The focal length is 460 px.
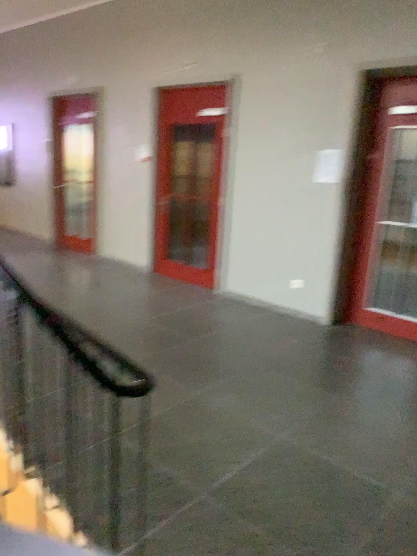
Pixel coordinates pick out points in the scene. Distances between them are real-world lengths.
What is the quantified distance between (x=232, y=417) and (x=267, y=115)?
3315 mm

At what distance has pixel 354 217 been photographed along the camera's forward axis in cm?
452

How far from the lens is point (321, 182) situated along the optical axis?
180 inches

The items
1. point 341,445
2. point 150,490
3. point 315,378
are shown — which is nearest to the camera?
point 150,490

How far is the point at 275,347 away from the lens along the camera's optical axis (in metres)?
3.90

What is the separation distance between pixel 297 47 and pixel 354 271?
7.50 feet

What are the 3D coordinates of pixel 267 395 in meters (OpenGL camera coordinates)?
(0.40, -0.83, -3.10)

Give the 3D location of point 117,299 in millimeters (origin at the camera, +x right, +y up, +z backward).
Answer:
(-963, -297, -4902)

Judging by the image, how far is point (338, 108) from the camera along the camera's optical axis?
14.3 feet

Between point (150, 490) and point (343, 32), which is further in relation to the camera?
point (343, 32)

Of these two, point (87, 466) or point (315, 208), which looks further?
point (315, 208)

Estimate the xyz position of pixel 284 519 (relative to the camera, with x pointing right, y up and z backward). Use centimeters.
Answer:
(34, -109, -203)

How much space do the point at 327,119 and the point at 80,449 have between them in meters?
3.66

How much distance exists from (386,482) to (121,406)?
154 centimetres

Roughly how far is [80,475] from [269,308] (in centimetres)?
316

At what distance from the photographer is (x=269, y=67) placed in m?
4.77

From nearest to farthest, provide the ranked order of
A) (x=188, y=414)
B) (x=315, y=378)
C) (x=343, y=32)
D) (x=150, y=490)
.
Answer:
1. (x=150, y=490)
2. (x=188, y=414)
3. (x=315, y=378)
4. (x=343, y=32)

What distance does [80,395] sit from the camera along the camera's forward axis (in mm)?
2824

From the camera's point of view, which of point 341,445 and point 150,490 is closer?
point 150,490

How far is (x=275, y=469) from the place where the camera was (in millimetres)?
2350

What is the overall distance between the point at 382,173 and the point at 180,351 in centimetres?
250

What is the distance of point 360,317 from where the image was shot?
4.61 m

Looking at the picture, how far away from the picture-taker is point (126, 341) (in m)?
3.81
